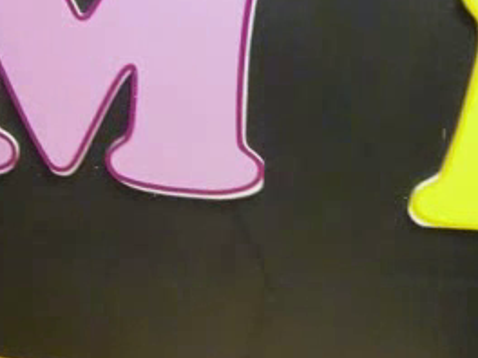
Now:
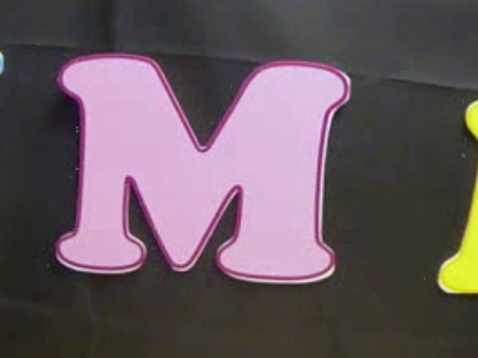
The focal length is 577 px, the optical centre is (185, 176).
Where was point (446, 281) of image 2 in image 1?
[419, 209]
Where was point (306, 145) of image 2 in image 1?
[227, 12]
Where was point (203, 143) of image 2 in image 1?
[84, 8]
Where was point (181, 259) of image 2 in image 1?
[62, 160]
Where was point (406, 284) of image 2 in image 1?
[364, 210]
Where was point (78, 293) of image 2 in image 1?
out of view
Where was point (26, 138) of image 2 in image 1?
out of view
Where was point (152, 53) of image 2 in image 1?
out of view
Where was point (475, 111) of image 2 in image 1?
out of view
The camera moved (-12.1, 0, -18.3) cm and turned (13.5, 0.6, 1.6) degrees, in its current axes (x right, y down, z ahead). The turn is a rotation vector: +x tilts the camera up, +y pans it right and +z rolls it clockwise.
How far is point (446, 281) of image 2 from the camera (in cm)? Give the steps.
Same point in image 1: (419, 209)
Lens distortion: too large to triangulate
Depth by eye ≈ 71.3 cm
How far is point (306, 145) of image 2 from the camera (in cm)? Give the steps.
Same point in image 1: (227, 12)
Lens distortion: too large to triangulate
Depth by eye ≈ 69.2 cm
